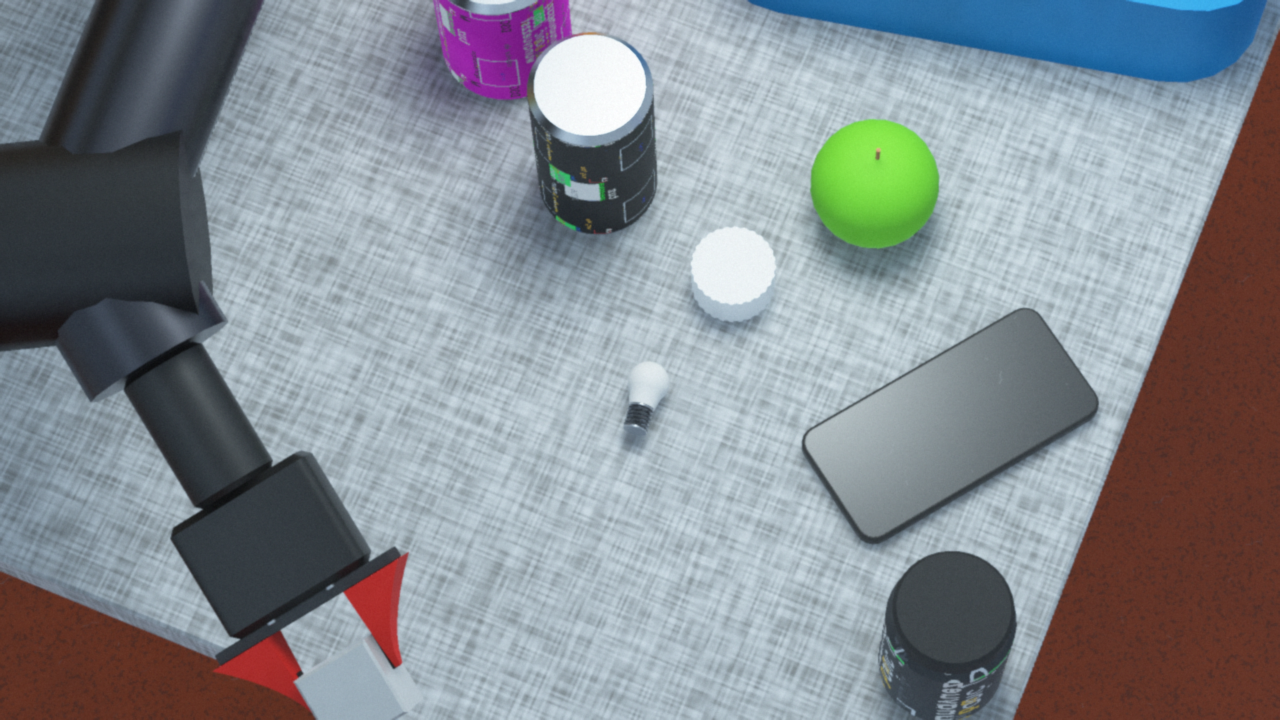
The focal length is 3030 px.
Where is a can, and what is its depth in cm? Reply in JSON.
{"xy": [593, 132], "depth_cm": 156.4}
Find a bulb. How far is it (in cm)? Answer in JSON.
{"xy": [644, 395], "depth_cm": 162.0}
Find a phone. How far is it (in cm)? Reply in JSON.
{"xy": [949, 425], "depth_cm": 162.1}
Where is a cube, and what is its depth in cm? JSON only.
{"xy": [358, 685], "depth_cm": 145.2}
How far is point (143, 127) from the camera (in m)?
1.449
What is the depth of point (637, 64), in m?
1.578
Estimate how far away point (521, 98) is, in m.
1.704
